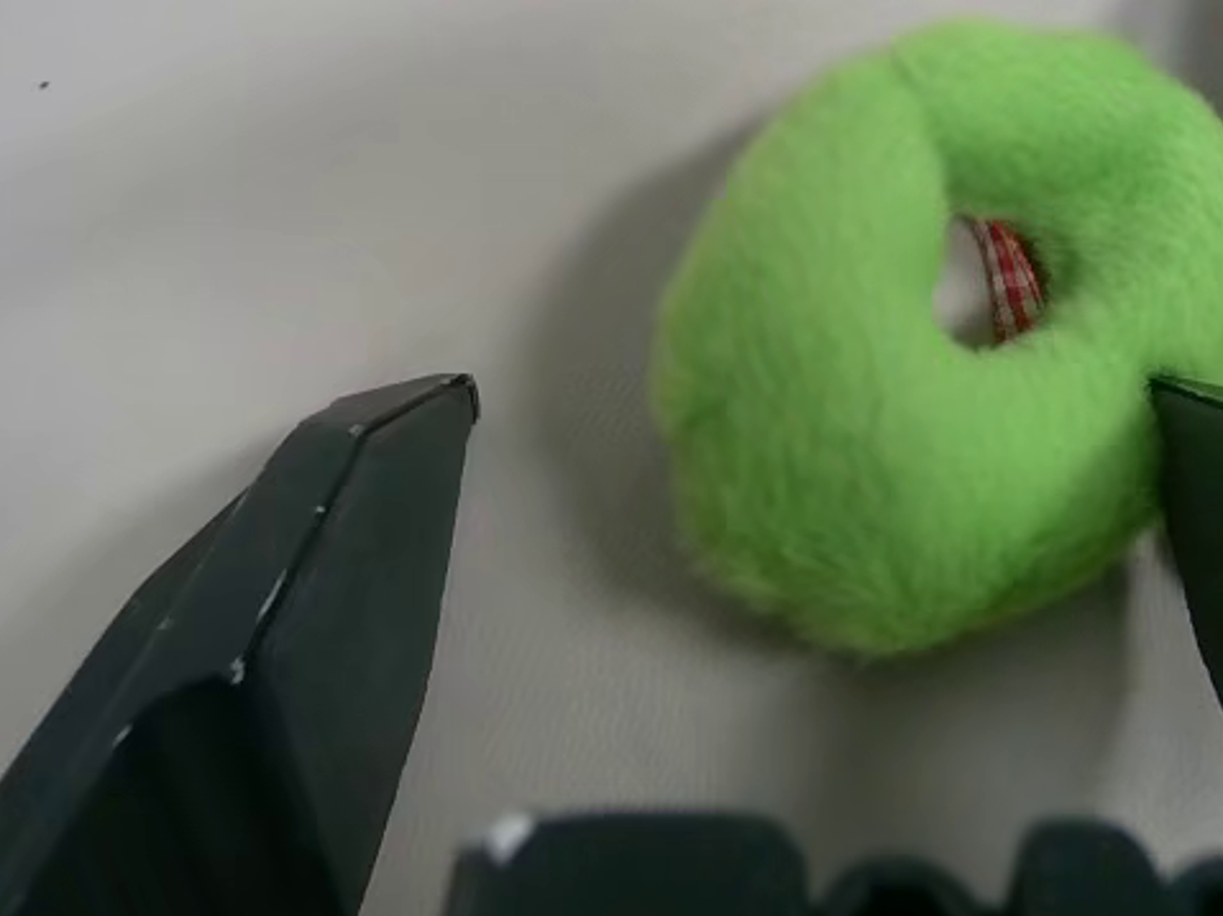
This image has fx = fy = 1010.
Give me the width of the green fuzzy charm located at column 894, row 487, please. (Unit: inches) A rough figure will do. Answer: 2 inches.
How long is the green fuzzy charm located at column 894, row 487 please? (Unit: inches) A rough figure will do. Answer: 3 inches.
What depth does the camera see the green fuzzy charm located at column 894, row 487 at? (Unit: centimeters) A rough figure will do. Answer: 8 centimeters.
